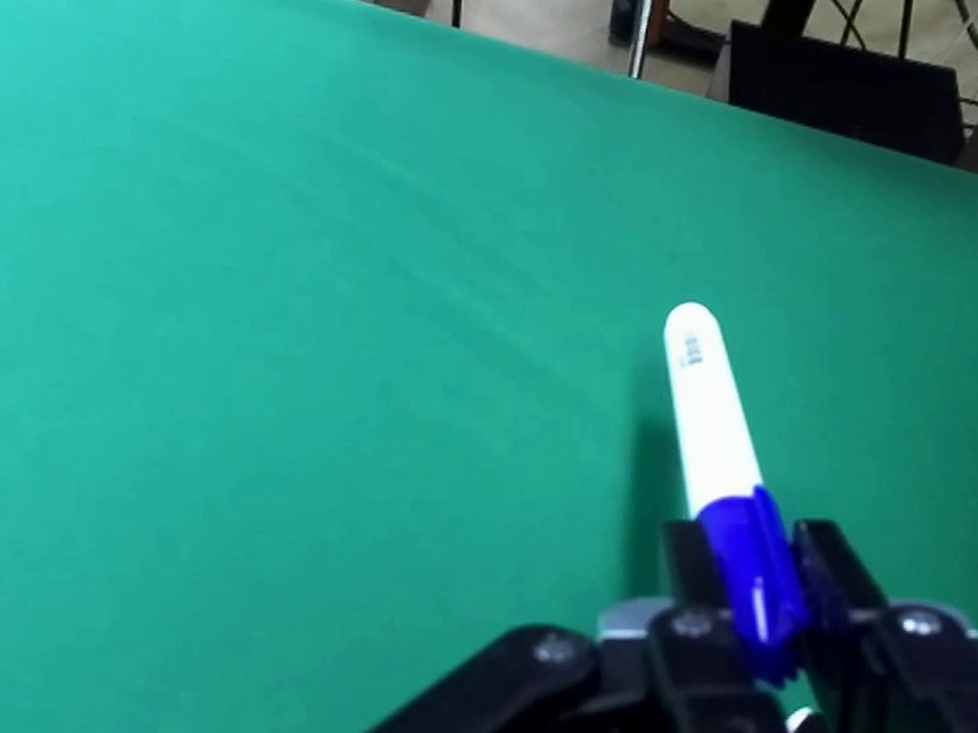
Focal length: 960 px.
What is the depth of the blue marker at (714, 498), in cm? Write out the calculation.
Real span ≈ 1.4 cm
Edge pixels: (689, 507), (761, 483)
Apparent span = √((761 - 689)² + (507 - 483)²) = 76 px
Depth = focal length × real span / apparent span = 960 × 1.4 / 76 = 17.7 cm
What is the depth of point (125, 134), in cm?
30.6
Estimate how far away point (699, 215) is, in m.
0.334
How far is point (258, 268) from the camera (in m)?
0.283
